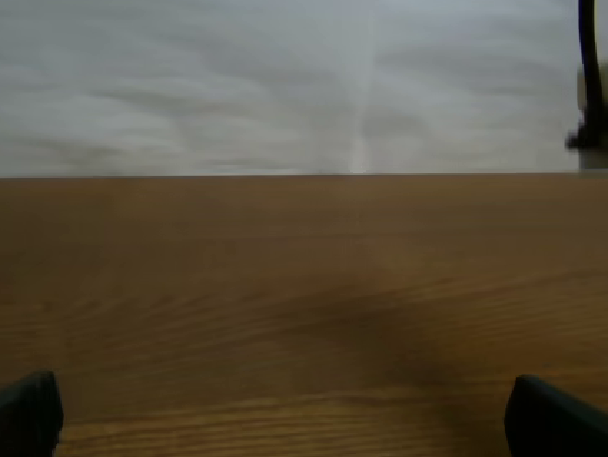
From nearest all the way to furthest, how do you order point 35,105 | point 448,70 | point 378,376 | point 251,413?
1. point 251,413
2. point 378,376
3. point 35,105
4. point 448,70

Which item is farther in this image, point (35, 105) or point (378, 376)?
point (35, 105)

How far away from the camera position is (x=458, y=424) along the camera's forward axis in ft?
1.030

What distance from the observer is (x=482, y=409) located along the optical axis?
33.0 cm

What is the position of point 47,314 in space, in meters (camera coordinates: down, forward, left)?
(0.070, 0.365, 0.209)

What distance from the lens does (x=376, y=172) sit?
0.713m

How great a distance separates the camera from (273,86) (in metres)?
0.611

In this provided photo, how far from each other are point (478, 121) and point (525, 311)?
365 mm

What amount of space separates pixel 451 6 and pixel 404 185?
242 millimetres

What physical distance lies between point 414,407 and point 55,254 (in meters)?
0.355

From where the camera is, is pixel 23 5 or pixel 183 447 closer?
pixel 183 447

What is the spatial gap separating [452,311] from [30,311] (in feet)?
1.193

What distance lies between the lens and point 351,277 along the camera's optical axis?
461 millimetres

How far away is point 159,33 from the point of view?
0.545 metres

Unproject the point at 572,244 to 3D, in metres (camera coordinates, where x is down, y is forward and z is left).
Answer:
(0.019, 0.571, -0.321)

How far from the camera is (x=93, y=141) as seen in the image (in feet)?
1.930

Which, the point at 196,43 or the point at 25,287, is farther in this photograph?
the point at 196,43

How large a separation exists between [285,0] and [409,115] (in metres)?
0.239

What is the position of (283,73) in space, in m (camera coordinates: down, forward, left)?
(-0.202, 0.606, 0.027)

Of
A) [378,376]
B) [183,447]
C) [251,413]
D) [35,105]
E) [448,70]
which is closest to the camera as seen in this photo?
[183,447]

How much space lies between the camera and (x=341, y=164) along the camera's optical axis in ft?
2.267

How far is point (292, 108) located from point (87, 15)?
271 mm

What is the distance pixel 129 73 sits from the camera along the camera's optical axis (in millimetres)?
559
